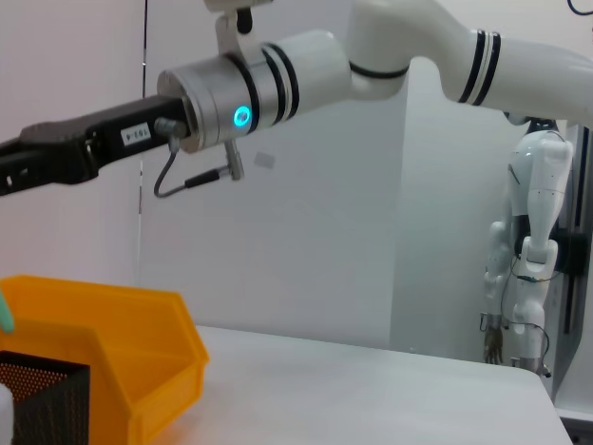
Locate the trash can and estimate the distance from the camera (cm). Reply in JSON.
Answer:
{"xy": [105, 366], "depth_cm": 42.4}

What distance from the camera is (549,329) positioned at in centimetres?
203.0

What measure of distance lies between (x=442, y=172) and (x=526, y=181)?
1.919 ft

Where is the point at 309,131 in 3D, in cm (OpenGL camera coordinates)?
(1.9, 13.4, -85.1)

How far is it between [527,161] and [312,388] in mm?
1517

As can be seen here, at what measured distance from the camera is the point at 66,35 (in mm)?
710

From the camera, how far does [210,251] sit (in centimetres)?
89.7

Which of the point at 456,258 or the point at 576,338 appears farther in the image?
the point at 456,258

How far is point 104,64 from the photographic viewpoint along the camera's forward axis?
2.599 ft

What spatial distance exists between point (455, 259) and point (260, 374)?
197.1cm

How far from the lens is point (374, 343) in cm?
86.2

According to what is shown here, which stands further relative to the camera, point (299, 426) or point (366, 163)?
point (366, 163)

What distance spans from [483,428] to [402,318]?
204.3 cm

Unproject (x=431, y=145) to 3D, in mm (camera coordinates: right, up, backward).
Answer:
(581, 329, -2502)

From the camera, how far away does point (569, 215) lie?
202.2cm

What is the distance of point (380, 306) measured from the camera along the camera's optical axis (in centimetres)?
85.5

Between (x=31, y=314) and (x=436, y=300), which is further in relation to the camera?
(x=436, y=300)

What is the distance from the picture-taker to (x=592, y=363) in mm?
2036
